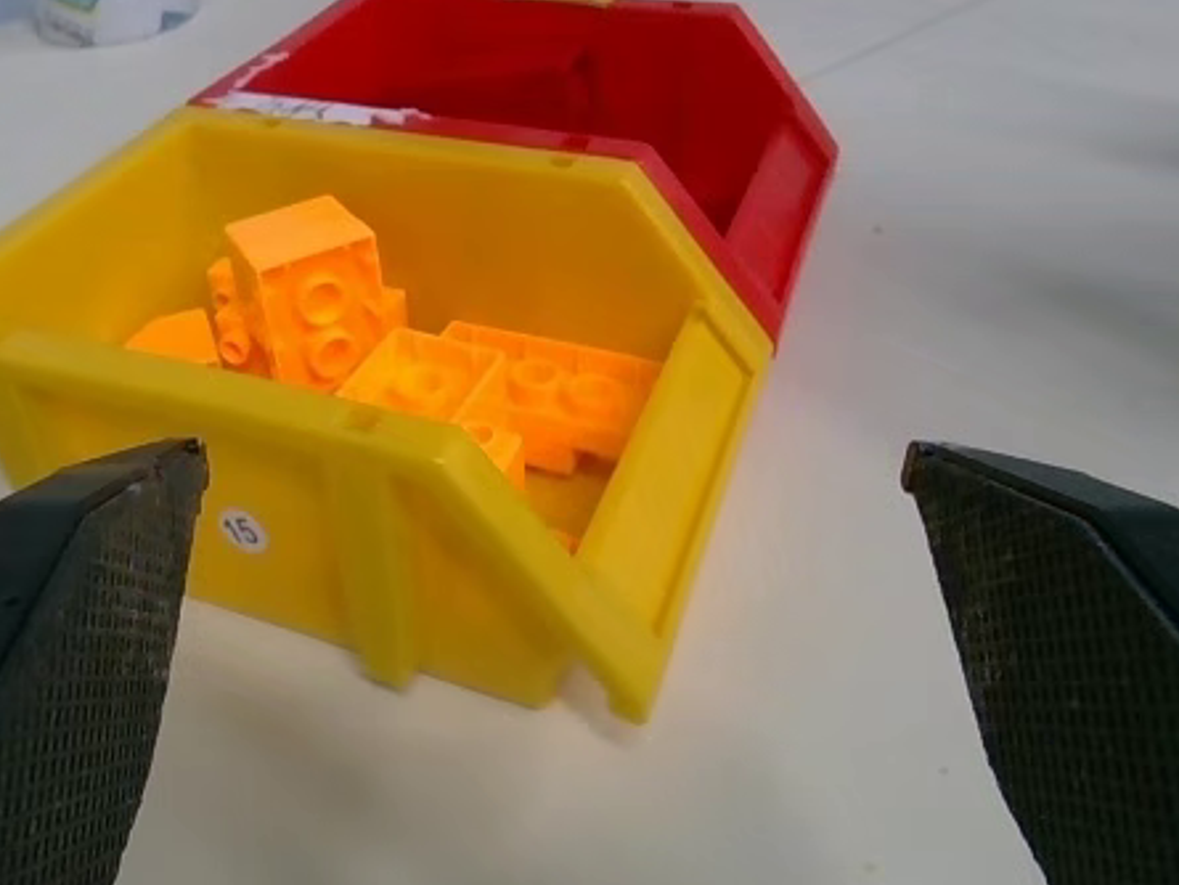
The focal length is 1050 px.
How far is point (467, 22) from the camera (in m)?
0.367
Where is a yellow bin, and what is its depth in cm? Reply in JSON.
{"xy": [364, 528], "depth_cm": 19.2}
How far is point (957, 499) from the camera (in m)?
0.096
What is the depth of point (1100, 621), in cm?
7.3
